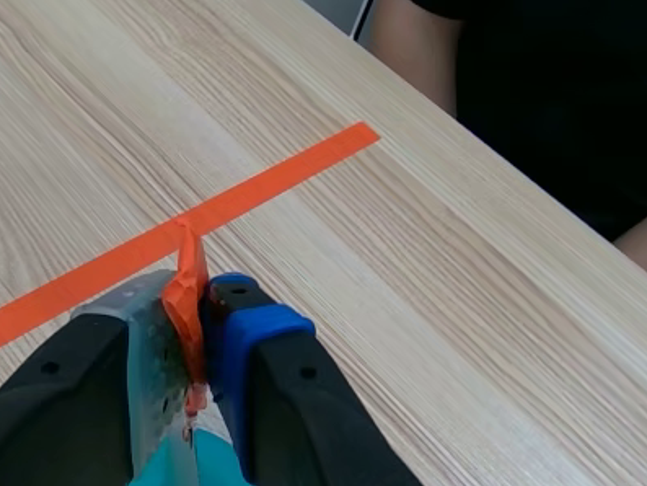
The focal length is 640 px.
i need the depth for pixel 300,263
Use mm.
I'd estimate 368 millimetres.
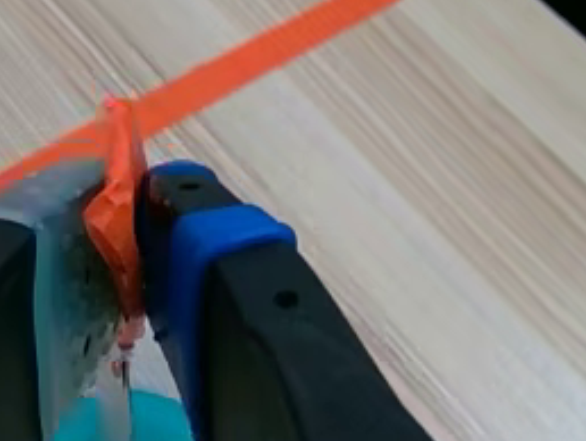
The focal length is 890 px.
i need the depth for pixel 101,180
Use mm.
I'd estimate 119 millimetres.
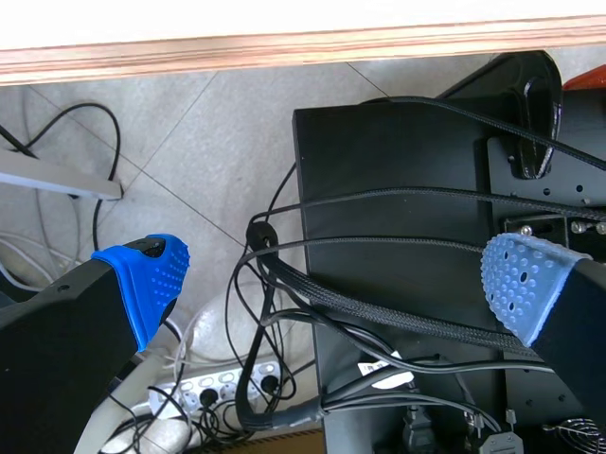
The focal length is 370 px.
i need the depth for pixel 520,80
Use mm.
I'd estimate 305 millimetres.
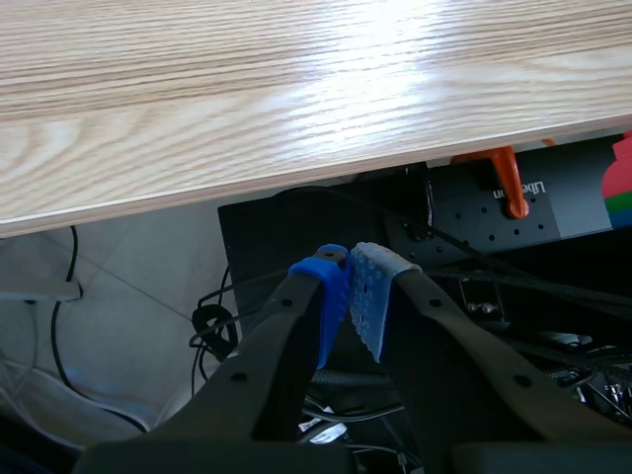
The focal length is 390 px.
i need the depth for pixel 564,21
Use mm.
I'd estimate 184 millimetres.
